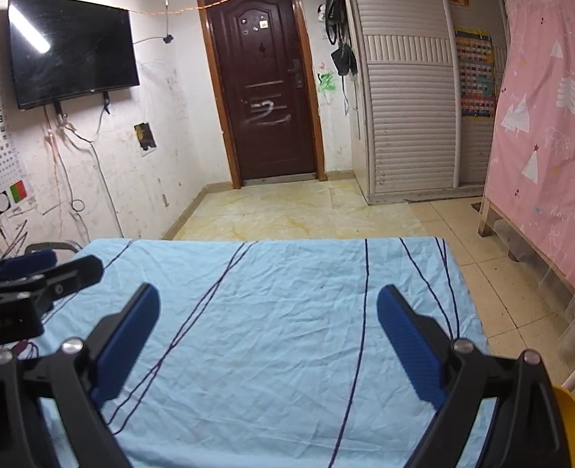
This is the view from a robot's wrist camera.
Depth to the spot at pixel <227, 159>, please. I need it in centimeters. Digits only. 255.3
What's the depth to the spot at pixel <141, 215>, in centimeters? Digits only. 160.3
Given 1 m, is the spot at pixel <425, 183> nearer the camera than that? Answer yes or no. no
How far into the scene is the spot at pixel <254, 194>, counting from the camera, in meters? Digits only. 2.506
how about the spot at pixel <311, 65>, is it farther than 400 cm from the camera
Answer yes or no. no
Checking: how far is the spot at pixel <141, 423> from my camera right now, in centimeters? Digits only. 16.1
